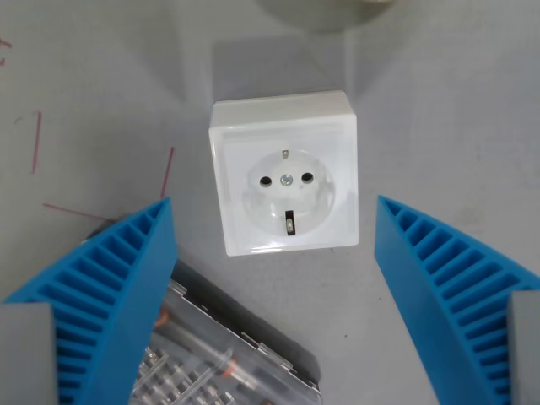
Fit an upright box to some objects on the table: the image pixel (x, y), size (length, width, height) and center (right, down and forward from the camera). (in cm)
- white power socket: [286, 167], [6.1, 6.0, 4.9], [0.7, -1.6, 23.9] cm

